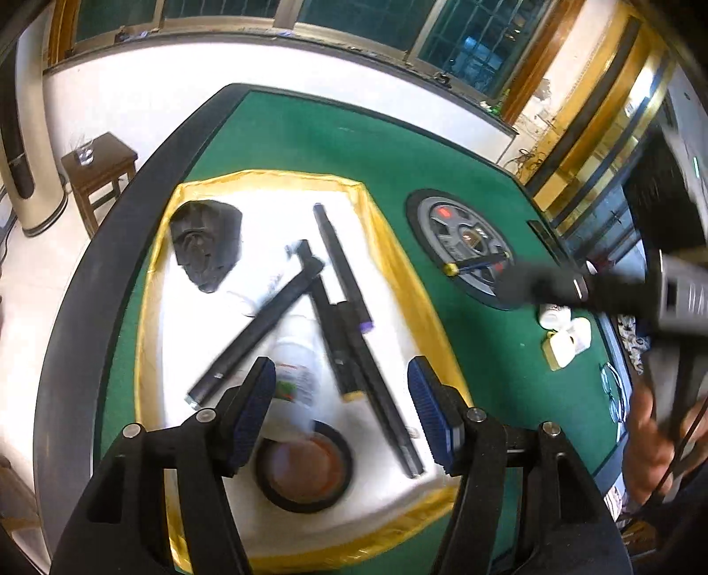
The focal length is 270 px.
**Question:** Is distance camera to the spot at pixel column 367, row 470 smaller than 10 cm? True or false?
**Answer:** false

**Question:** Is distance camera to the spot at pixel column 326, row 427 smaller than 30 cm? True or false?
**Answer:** true

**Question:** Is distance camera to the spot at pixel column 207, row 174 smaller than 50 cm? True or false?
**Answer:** true

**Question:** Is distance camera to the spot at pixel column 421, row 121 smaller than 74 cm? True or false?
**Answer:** false

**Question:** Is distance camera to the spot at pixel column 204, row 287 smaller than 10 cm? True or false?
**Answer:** false

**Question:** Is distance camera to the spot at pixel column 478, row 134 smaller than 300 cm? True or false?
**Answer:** true

